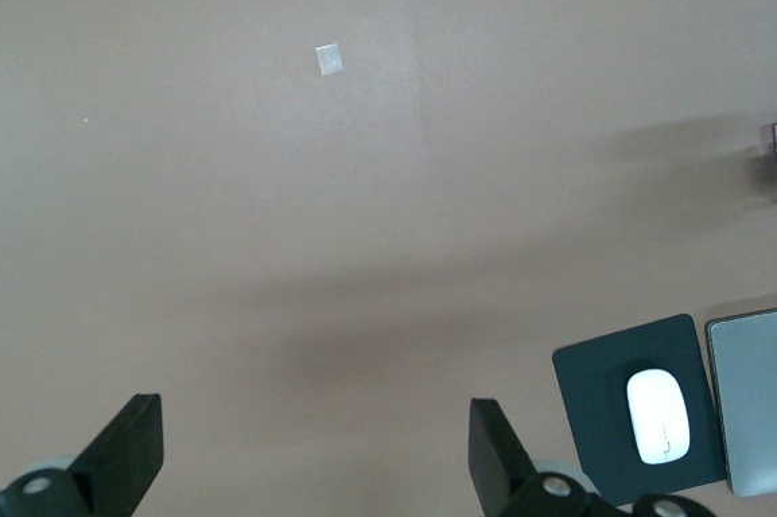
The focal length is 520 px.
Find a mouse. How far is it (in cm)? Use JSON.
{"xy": [656, 400], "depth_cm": 57.2}
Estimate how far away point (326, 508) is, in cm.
62.2
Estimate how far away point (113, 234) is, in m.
0.592
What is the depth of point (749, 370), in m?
0.578
